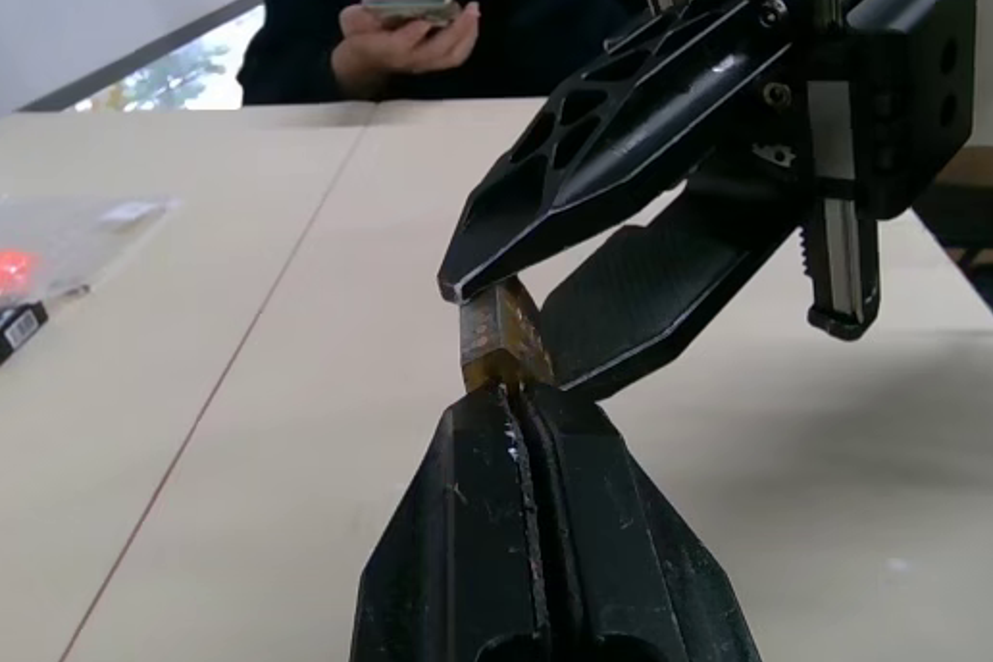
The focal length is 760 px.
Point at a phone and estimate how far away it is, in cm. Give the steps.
Pixel: (407, 12)
Opposite edges: (366, 10), (458, 10)
Size in pixels = 458 - 366 = 92 px
Real size: about 7.8 cm
Depth = focal length * real size / size in pixels = 760 * 7.8 / 92 = 64.4 cm
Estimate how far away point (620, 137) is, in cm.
11.1
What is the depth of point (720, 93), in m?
0.118
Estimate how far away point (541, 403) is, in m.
0.088
